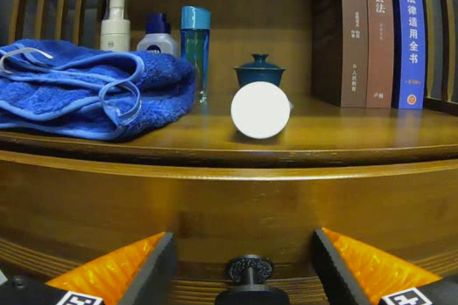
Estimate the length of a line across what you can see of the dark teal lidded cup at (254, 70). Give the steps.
Physical span ≈ 6.4 cm
Endpoints: (236, 71), (284, 69)
Span in pixels = sqrt((284 - 236)^2 + (71 - 69)^2) = 48 px
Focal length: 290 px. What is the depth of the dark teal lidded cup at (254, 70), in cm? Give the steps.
Depth = focal length * physical span / span in pixels = 290 * 6.4 / 48 = 38.7 cm
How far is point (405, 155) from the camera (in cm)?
15.5
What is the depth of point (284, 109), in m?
0.177
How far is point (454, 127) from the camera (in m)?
0.212
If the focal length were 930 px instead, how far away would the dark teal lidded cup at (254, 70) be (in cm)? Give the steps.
Depth = focal length * physical span / span in pixels = 930 * 6.4 / 48 = 124.0 cm
